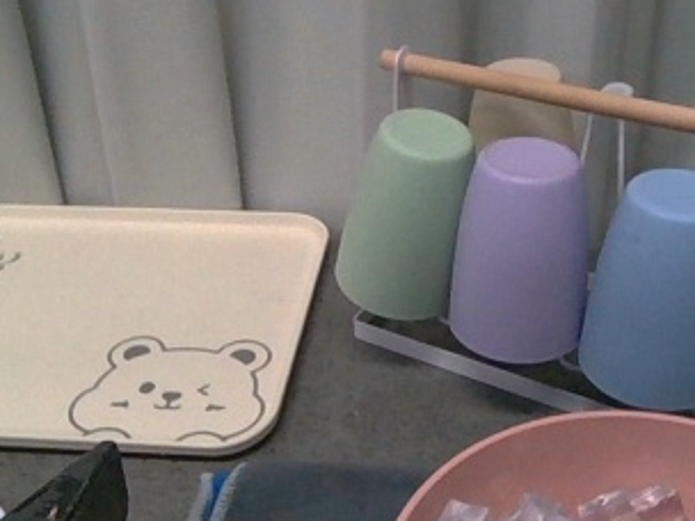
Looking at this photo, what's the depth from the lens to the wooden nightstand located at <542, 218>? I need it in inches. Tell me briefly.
No wooden nightstand in view, so I can't say.

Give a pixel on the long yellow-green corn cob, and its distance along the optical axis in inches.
This photo doesn't show any long yellow-green corn cob.

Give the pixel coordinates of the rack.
<588, 97>

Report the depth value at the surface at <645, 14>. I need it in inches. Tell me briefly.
It's 25.6 in away.

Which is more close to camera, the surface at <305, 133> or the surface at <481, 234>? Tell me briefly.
the surface at <481, 234>

